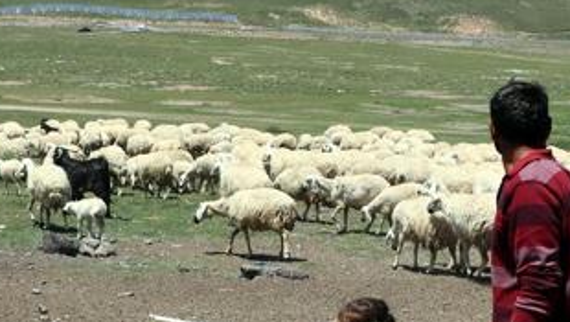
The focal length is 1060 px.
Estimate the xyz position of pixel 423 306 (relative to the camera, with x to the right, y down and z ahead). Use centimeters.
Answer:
(199, 208, 1518)

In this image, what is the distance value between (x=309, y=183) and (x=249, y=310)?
26.6 ft

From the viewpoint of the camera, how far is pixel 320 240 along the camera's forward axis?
67.2ft

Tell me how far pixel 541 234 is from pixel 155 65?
69.9 m

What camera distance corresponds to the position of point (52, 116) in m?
40.3

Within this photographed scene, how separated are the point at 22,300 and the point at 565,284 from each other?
32.1 ft

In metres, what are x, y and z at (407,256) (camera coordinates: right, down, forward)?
(2.21, 1.73, 19.10)

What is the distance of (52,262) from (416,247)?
5960 mm

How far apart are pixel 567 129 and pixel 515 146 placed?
125 ft

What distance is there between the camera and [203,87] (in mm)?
58438

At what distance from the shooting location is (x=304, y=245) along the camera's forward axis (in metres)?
19.8

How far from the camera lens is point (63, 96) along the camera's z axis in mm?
50418

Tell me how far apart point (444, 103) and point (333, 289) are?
39191 mm

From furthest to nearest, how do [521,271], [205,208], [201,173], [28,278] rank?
[201,173] → [205,208] → [28,278] → [521,271]

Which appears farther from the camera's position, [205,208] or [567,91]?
[567,91]

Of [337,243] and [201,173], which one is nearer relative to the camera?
[337,243]

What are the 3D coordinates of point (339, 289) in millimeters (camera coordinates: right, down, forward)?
(818, 1926, 15903)

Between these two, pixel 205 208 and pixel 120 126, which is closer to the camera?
pixel 205 208

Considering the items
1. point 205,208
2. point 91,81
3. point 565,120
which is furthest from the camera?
point 91,81

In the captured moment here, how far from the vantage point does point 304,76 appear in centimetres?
6936

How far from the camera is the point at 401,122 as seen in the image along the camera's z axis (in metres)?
43.9

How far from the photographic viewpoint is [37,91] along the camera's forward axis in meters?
52.9

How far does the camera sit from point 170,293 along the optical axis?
14981mm
